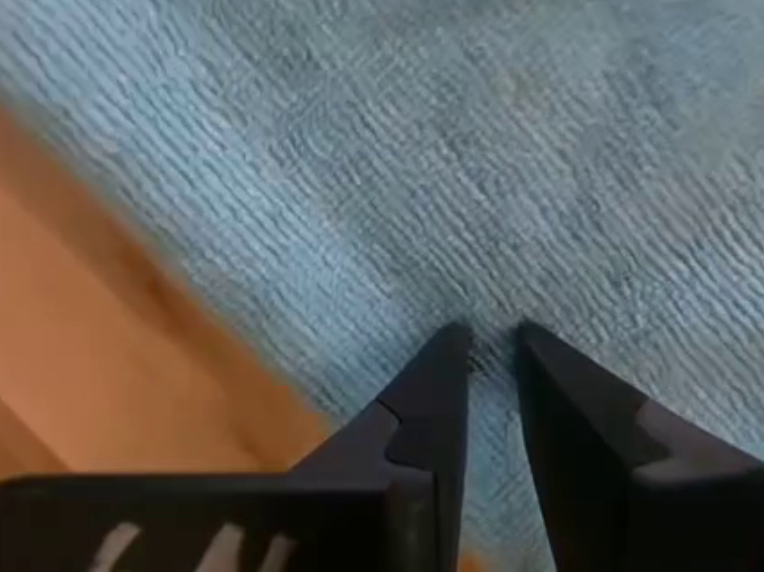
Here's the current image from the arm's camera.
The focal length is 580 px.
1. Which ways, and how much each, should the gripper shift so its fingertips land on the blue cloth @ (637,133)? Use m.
Head 0.025 metres right, 0.039 metres up and 0.008 metres forward.
